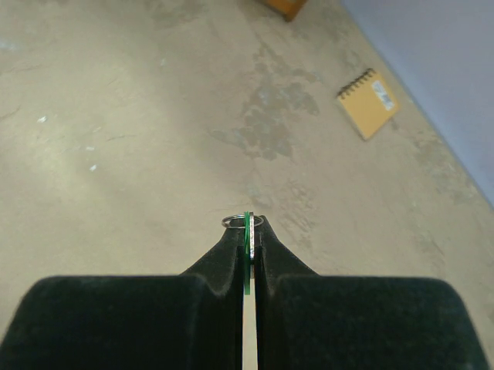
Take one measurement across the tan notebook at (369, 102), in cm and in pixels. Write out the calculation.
Physical size ~ 8.5 cm
Edge pixels: (354, 80), (384, 124)
Apparent size = sqrt((384 - 354)**2 + (124 - 80)**2) = 53 px
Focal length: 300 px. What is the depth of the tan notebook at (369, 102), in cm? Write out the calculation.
Depth = focal length * physical size / apparent size = 300 * 8.5 / 53 = 48.1 cm
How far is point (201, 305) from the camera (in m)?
0.037
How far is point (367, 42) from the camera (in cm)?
51.7
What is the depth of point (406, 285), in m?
0.034
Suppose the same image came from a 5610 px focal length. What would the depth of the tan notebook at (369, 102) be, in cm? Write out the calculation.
Depth = focal length * physical size / apparent size = 5610 * 8.5 / 53 = 899.7 cm
